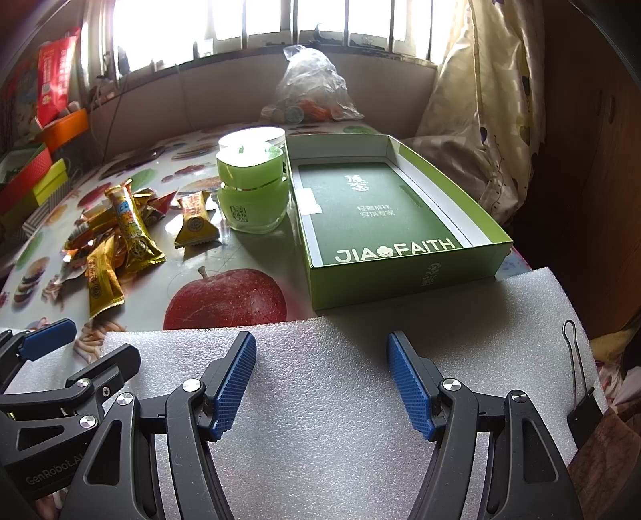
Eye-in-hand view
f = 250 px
distance from the surface at [239, 266] to the green jar at pixel [252, 192] is roughly 55 mm
The depth at the open green box at pixel [385, 224] is 202 mm.
The distance between the lens and the surface at [507, 139] is 412 mm.
The camera's distance to the green jar at pixel [252, 192] comes out to 168 mm.
The camera sees the surface at [319, 84] at a depth of 420 mm.
Of the two, the surface at [110, 322] and the surface at [407, 218], the farther is the surface at [407, 218].
The camera sees the surface at [375, 223] at a depth of 204 mm.
The open green box at pixel [385, 224] and the surface at [407, 218] are 26 mm apart.
